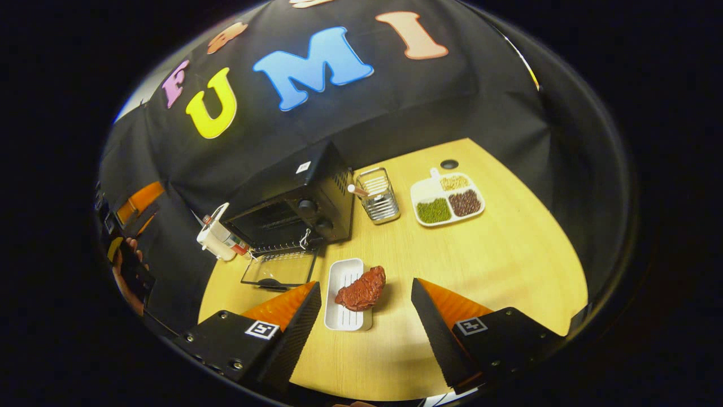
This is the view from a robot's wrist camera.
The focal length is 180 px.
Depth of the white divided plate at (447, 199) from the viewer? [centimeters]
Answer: Looking through the camera, the white divided plate at (447, 199) is about 37.6 centimeters away.
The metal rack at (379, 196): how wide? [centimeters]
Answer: The width across the metal rack at (379, 196) works out to 7.8 centimeters.
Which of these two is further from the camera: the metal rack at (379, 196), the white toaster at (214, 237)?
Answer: In this photo, of the metal rack at (379, 196) and the white toaster at (214, 237), the more distant one is the white toaster.
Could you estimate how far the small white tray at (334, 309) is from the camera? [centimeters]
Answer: Along the camera's viewing axis, the small white tray at (334, 309) is 27.5 centimeters out.
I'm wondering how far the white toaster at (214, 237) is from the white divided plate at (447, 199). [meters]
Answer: The real-world distance between the white divided plate at (447, 199) and the white toaster at (214, 237) is approximately 0.760 meters.
